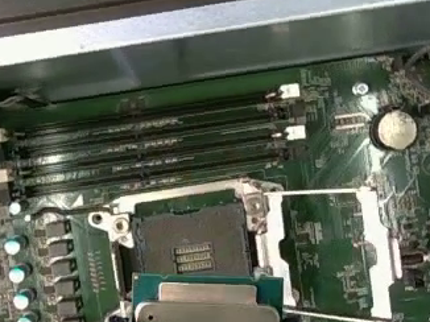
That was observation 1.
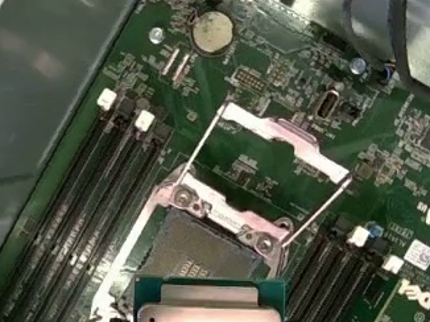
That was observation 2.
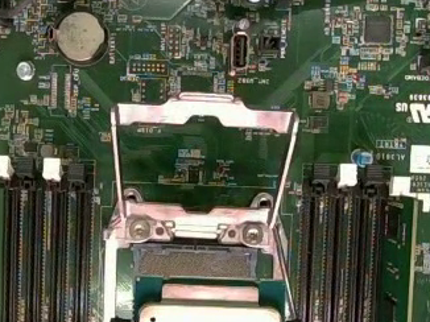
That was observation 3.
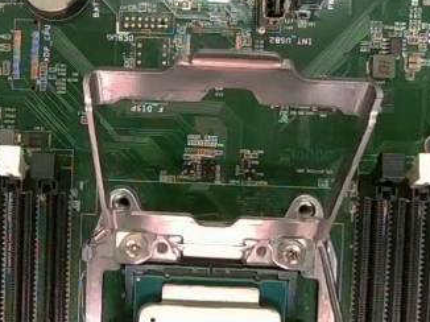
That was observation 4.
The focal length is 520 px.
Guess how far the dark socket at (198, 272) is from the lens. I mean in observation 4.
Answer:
159 mm.
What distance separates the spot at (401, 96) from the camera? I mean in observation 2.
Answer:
267 mm.
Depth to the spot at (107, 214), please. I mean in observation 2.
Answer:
262 mm.
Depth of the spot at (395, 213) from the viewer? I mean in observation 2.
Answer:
268 mm.
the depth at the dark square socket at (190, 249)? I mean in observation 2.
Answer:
262 mm.
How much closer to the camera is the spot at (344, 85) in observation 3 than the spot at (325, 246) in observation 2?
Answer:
39 mm.
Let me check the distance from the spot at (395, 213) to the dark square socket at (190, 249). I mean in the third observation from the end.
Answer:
104 mm.
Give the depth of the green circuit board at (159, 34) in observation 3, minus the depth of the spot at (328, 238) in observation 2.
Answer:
-36 mm.
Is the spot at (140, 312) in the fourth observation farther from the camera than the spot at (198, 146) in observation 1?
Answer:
Nope.
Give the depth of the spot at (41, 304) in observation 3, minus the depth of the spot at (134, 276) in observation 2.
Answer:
-44 mm.
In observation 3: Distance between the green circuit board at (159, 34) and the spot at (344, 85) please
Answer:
81 mm.
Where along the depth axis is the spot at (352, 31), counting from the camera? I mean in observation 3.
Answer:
224 mm.
